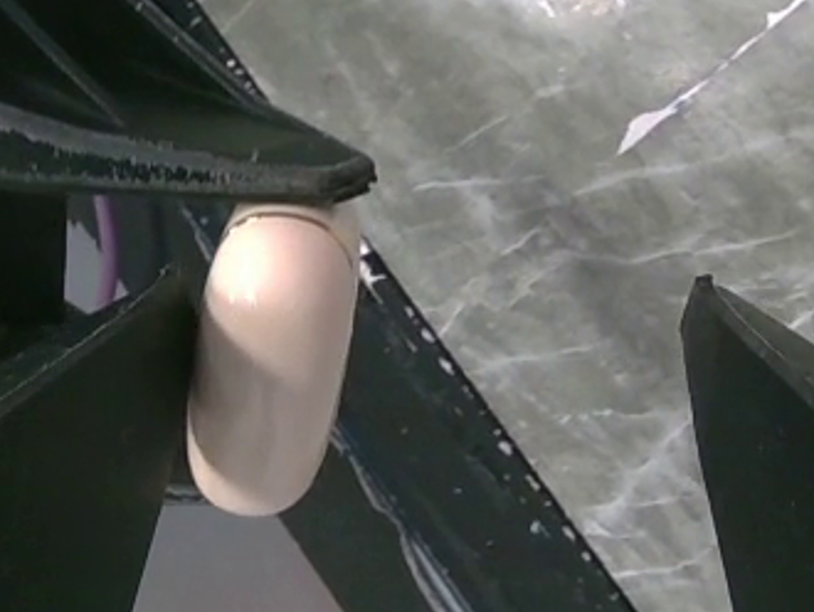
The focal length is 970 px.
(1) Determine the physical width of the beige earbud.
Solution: 0.9 inches
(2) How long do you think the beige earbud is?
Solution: 2.0 inches
